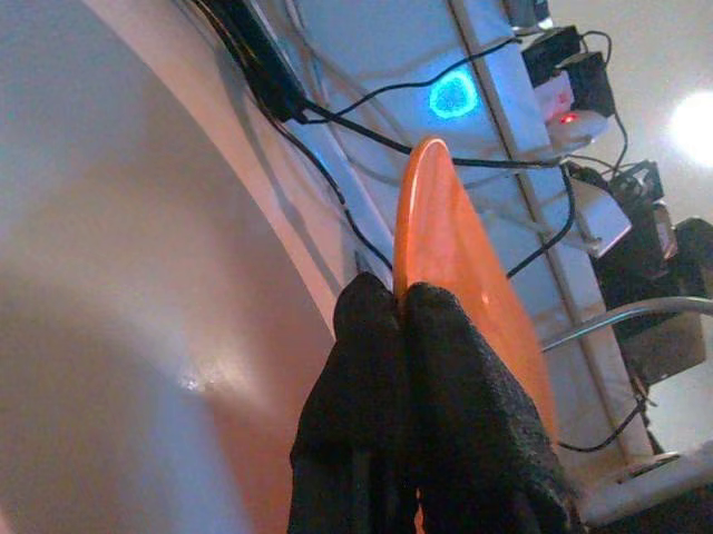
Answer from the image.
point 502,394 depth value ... 6.2 cm
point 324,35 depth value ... 43.6 cm
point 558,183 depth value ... 51.2 cm
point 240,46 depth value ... 35.3 cm
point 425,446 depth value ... 6.2 cm
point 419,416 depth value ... 6.4 cm
